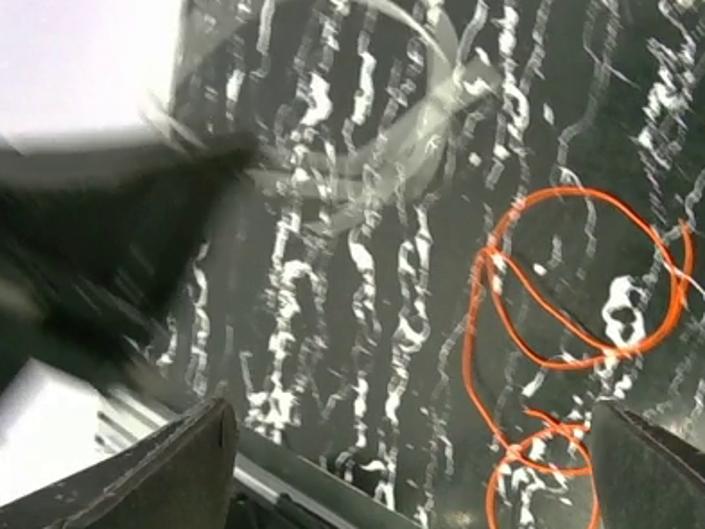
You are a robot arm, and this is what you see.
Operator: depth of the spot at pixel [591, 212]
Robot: approximately 0.404 metres
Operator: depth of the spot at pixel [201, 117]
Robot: approximately 0.716 metres
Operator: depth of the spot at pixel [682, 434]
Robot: approximately 0.354 metres
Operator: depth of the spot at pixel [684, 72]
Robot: approximately 0.370 metres
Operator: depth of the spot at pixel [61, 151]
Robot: approximately 0.239 metres
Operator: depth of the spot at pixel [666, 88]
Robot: approximately 0.376 metres
